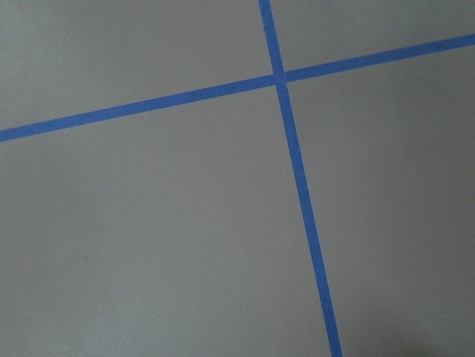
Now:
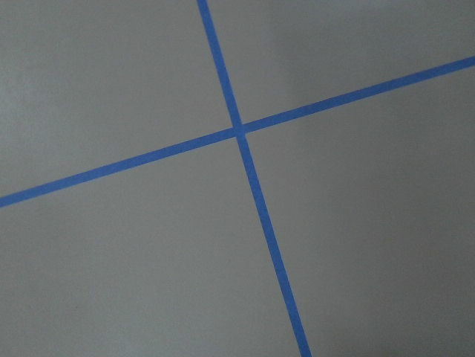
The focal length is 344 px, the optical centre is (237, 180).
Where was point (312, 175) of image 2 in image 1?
[357, 135]
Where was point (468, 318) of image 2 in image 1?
out of view
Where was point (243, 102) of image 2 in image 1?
[287, 47]
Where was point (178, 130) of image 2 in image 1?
[212, 73]
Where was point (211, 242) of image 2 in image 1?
[240, 200]
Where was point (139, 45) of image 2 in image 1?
out of view
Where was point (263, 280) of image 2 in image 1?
[293, 245]
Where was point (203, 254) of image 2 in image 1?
[230, 212]
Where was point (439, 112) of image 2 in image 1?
out of view
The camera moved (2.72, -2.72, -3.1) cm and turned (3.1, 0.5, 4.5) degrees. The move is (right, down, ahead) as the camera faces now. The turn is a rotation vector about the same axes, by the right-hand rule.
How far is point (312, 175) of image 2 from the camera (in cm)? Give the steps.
In image 1: (357, 135)
Lens distortion: small
Corrected for the turn = (357, 135) rotated by (-3.1, -0.5, -4.5) degrees = (350, 145)
Disparity in x = 350 - 312 = 38 px
Pixels from centre = 350 - 237 = 113 px
Depth = (focal length * move right - pixels from centre * move ahead) / disparity = (344 * 2.72 - 113 * (-3.1)) / 38 = (935.68 - (-350.3)) / 38 = 1285.98 / 38 = 33.8 cm
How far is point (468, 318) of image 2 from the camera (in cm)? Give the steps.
In image 1: out of view, so can't triangulate
Depth: about 33.9 cm
